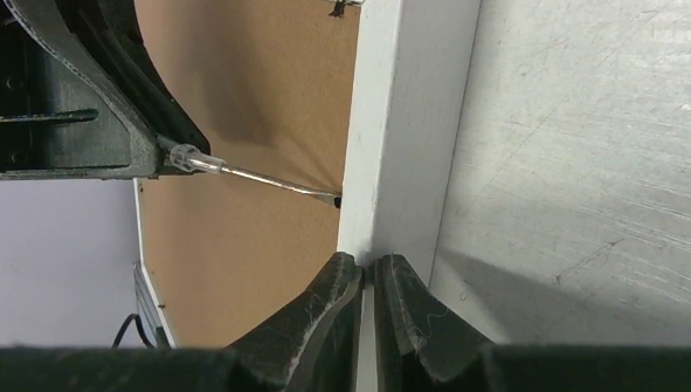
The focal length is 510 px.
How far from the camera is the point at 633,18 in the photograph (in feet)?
0.314

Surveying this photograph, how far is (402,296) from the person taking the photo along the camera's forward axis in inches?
4.04

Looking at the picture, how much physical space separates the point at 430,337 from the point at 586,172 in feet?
0.181

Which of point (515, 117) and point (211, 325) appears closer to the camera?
point (515, 117)

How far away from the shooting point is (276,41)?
0.683 ft

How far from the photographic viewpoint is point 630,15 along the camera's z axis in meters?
0.096

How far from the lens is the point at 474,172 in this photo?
0.140 metres

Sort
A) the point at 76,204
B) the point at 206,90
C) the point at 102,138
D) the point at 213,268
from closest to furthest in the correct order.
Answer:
the point at 102,138, the point at 206,90, the point at 213,268, the point at 76,204

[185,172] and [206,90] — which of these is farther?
[206,90]

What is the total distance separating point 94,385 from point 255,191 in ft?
0.725

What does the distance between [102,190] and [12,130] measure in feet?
1.990

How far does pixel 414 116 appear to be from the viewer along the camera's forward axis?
0.445 ft

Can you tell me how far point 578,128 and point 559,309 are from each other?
0.044m

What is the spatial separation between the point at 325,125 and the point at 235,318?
165mm

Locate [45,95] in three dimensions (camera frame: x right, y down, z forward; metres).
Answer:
(-0.122, -0.041, 0.213)

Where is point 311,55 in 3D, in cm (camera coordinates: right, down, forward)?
(-1.2, -5.1, 18.5)

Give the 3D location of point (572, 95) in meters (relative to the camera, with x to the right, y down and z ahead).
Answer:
(0.050, -0.022, 0.110)

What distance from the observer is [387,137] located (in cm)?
13.5

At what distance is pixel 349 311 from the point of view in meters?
0.109

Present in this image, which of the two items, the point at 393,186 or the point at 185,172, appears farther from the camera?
the point at 185,172

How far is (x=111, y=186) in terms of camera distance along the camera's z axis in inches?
30.76

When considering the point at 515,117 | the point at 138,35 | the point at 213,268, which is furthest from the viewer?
the point at 213,268

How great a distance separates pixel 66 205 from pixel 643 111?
809 mm
